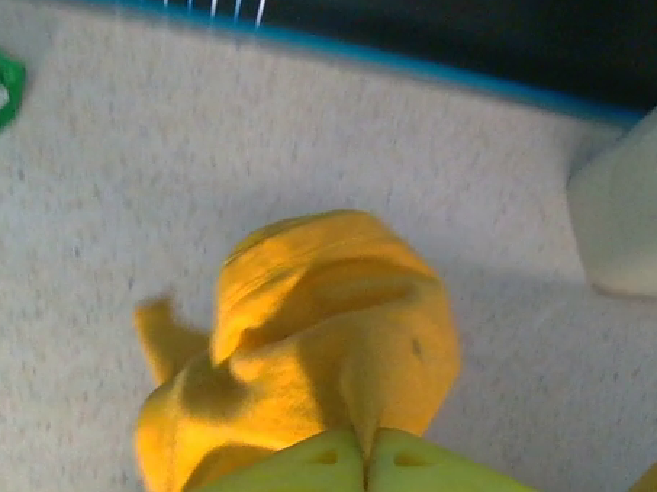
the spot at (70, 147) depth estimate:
38 centimeters
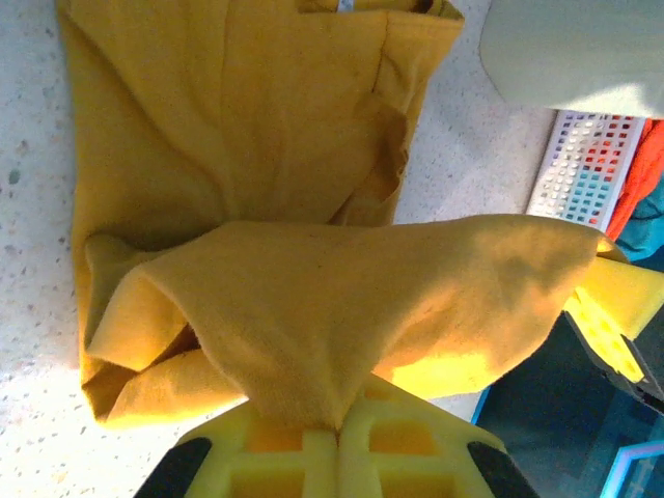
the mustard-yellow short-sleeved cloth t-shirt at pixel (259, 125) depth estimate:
21 centimeters
